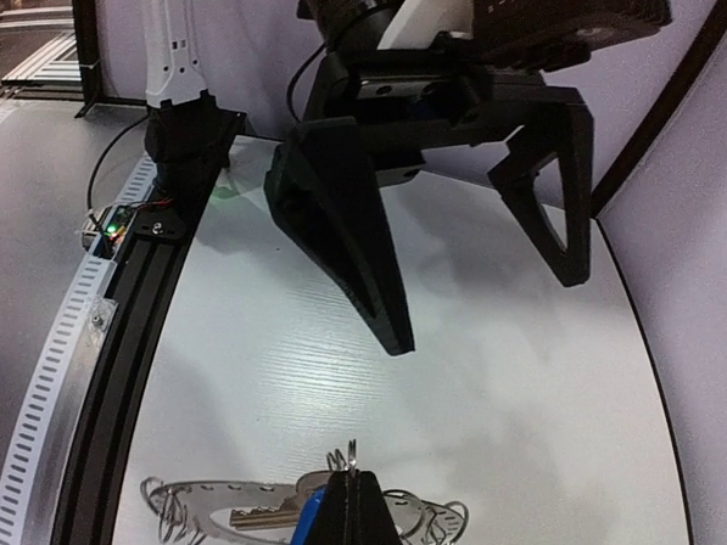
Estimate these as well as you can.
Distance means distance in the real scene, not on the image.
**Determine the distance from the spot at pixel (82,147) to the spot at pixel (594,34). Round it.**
Roughly 69 cm in a straight line.

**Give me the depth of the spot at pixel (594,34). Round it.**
That's 9 cm.

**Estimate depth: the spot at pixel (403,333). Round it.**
13 cm.

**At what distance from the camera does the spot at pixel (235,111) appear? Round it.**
67 cm.

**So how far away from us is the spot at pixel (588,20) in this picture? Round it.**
The camera is 8 cm from the spot at pixel (588,20).

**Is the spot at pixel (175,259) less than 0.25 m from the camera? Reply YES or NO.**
NO

